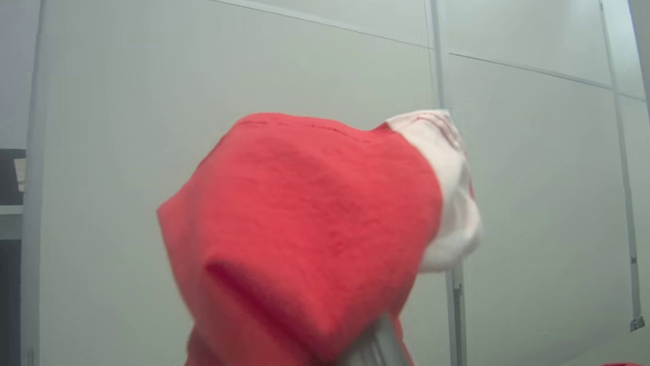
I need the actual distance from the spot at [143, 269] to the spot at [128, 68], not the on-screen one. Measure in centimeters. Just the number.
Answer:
36.1
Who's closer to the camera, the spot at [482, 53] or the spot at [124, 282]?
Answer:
spot at [124, 282]
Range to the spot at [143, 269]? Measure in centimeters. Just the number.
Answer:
51.6
